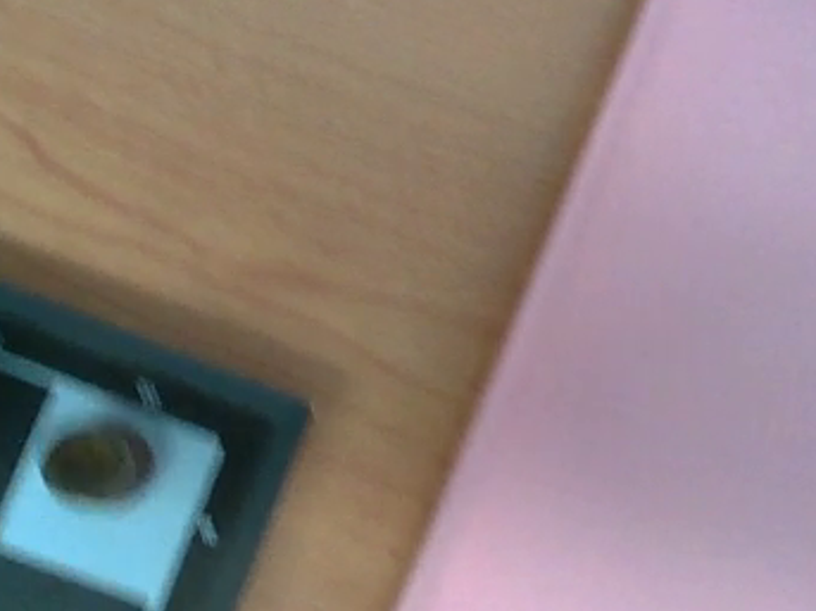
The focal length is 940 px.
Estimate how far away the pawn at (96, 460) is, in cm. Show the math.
True size ≈ 1.2 cm
Endpoints: (88, 426), (106, 500)
Size in pixels = √((106 - 88)² + (500 - 426)²) = 76 px
Distance from the camera = focal length × true size / size in pixels = 940 × 1.2 / 76 = 14.8 cm
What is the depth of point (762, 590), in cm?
21.0
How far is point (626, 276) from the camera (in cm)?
21.1
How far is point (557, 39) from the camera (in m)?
0.21
